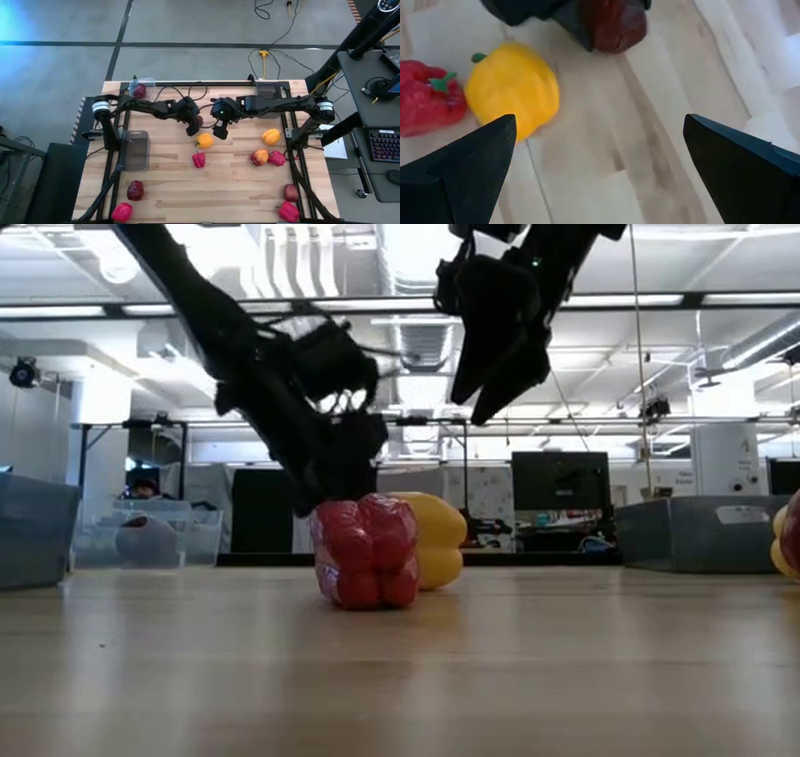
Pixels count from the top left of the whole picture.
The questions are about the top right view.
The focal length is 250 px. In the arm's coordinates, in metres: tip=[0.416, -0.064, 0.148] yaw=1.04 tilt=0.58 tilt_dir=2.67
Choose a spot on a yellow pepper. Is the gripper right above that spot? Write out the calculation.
Yellow pepper: pixel (512, 87)
Going straight down, the gripper lands at: (598, 138)
Gap right in the picture ≈ -0.070 m
Gap up in the picture ≈ 0.039 m
Picture right, in the arm's axes = (cos(yaw), sin(yaw)) = (cos(1.04), sin(1.04)) = (0.506, 0.862)
Picture up, in the arm's axes = (-sin(yaw), cos(yaw)) = (-0.862, 0.506)
Move = gap right × picture right + gap up × picture up = -0.070 × (0.506, 0.862) + 0.039 × (-0.862, 0.506) = (-0.069, -0.041) m
Target = tip + move = (0.416, -0.064) + (-0.069, -0.041) = (0.347, -0.105) m
Length of the move = √((-0.069)² + (-0.041)²) = 0.080 m
Lined up (within 0.02 m)? 0.080 ≥ 0.02, so no
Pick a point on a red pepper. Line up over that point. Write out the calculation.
Red pepper: pixel (413, 96)
Going straight down, the gripper lands at: (598, 138)
Gap right in the picture ≈ -0.155 m
Gap up in the picture ≈ 0.033 m
Picture right, in the arm's axes = (cos(yaw), sin(yaw)) = (cos(1.04), sin(1.04)) = (0.506, 0.862)
Picture up, in the arm's axes = (-sin(yaw), cos(yaw)) = (-0.862, 0.506)
Move = gap right × picture right + gap up × picture up = -0.155 × (0.506, 0.862) + 0.033 × (-0.862, 0.506) = (-0.107, -0.117) m
Target = tip + move = (0.416, -0.064) + (-0.107, -0.117) = (0.309, -0.181) m
Length of the move = √((-0.107)² + (-0.117)²) = 0.159 m
Lined up before moving (within 0.02 m)? 0.159 ≥ 0.02, so no
